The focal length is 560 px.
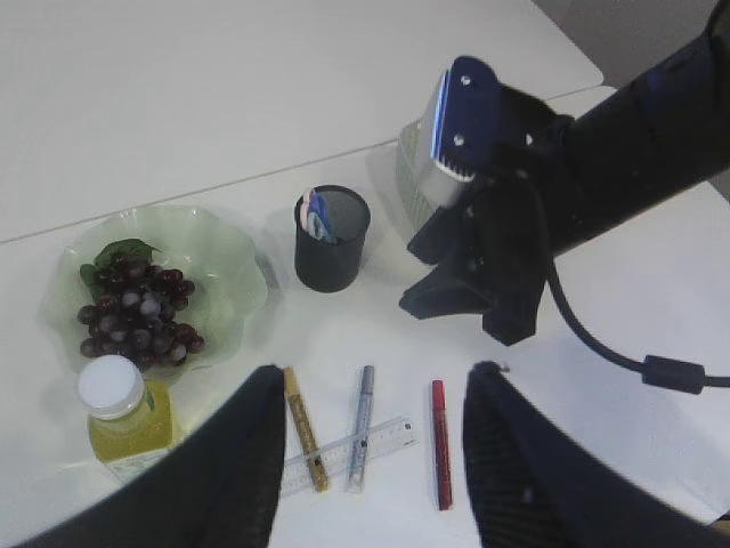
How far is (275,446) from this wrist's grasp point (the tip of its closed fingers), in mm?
24

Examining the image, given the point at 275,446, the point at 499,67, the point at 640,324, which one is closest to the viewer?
the point at 275,446

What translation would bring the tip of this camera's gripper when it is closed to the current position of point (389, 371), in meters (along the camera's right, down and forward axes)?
(0.024, 0.099, 0.512)

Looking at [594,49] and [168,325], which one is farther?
[594,49]

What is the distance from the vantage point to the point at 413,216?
0.744m

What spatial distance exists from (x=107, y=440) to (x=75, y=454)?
0.523 feet

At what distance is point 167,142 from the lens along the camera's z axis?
79.2 cm

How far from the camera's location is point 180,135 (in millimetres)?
803

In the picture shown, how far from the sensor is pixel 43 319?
62.0 centimetres

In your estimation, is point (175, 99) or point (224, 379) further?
point (175, 99)

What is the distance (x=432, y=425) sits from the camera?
23.73 inches

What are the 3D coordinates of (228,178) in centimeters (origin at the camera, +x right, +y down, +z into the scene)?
(-18.8, -10.6, 76.8)

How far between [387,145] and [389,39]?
255 millimetres

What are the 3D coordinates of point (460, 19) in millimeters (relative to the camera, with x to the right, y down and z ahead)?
(172, -432, 1034)

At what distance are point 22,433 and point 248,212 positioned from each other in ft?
1.137

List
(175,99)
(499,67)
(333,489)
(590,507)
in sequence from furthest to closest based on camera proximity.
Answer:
(499,67), (175,99), (333,489), (590,507)

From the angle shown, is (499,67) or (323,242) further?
(499,67)

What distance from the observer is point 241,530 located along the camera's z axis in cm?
8.5

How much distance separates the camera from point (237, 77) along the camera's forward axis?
88.4 cm

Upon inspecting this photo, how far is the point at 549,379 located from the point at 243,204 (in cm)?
44.0

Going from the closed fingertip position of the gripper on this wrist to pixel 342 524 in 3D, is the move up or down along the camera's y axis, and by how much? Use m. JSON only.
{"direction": "down", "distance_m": 0.223}

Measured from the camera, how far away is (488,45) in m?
1.002

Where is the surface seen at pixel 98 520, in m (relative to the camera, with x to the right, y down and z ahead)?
(-0.032, 0.031, 0.067)

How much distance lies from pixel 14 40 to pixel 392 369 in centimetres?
77.2

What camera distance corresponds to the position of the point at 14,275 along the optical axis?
0.645m

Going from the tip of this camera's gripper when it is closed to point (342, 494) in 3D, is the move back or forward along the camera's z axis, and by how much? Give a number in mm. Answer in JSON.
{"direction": "forward", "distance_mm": 432}

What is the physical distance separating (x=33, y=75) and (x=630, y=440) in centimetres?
93.3
